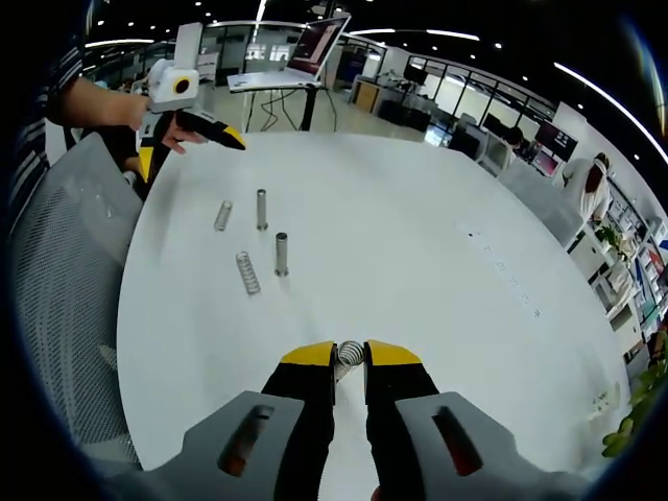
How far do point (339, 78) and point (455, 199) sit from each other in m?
5.44

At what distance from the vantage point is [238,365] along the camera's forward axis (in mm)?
162

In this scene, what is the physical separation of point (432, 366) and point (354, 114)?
15.531 ft

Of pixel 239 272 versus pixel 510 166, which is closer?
pixel 239 272

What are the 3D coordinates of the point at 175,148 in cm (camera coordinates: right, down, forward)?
(-28.6, -16.8, 27.0)

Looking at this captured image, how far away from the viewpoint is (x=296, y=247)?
277mm

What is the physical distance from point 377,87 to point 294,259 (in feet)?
16.73

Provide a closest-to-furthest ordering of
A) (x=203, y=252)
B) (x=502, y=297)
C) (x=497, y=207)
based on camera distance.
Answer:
1. (x=203, y=252)
2. (x=502, y=297)
3. (x=497, y=207)

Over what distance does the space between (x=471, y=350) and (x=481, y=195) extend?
550mm

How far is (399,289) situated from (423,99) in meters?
5.38

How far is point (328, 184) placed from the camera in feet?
1.31

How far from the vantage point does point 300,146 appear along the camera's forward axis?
507mm

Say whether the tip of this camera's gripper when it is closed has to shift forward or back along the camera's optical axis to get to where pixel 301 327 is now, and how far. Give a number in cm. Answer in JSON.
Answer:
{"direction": "forward", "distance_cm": 8.0}

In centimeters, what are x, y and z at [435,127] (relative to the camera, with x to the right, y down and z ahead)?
(218.8, -281.8, 434.7)

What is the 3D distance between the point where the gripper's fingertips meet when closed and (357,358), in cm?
1.4

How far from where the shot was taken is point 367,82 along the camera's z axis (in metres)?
3.94

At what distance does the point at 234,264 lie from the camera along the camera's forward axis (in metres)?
0.24

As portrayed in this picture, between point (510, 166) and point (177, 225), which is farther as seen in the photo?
point (510, 166)

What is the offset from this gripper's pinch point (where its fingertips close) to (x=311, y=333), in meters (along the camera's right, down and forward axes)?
(-0.035, 0.023, 0.078)

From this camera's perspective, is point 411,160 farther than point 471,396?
Yes

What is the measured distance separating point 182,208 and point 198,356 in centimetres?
23.8

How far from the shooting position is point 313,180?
403 mm

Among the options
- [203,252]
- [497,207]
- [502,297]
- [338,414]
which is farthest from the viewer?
[497,207]

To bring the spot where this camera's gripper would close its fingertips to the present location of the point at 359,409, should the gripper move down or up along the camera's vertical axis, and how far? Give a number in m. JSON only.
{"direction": "down", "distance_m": 0.083}

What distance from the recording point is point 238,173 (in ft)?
1.22

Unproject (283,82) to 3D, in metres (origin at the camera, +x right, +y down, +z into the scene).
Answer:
(-0.166, -0.458, 0.475)

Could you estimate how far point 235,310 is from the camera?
20.0 cm
